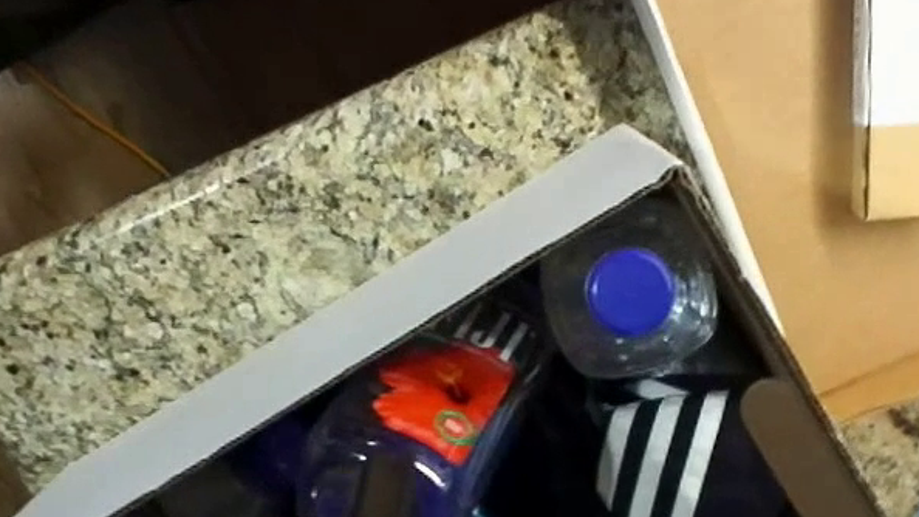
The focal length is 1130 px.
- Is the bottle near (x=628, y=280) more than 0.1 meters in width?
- no
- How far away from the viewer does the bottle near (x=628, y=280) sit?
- Estimated at 0.378 meters.
